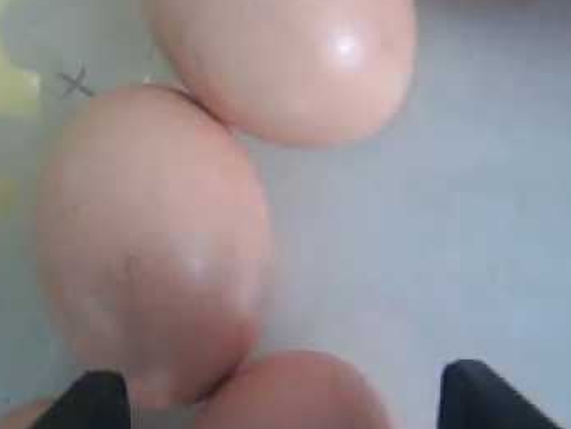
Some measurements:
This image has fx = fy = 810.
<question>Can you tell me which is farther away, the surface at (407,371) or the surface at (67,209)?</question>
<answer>The surface at (407,371)</answer>
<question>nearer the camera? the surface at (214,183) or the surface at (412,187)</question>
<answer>The surface at (214,183)</answer>
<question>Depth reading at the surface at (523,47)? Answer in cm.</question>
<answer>16.2 centimeters</answer>
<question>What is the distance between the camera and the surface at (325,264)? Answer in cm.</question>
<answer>17.4 centimeters</answer>
